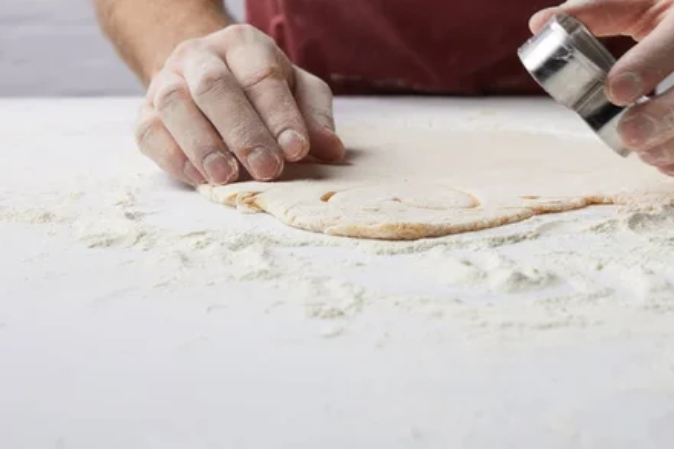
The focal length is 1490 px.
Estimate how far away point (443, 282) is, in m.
0.645
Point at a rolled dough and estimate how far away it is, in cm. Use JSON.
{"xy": [452, 181], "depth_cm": 81.3}
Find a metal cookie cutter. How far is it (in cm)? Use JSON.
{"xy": [575, 74], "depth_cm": 69.2}
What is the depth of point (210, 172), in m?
0.794
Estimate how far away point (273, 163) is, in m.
0.797
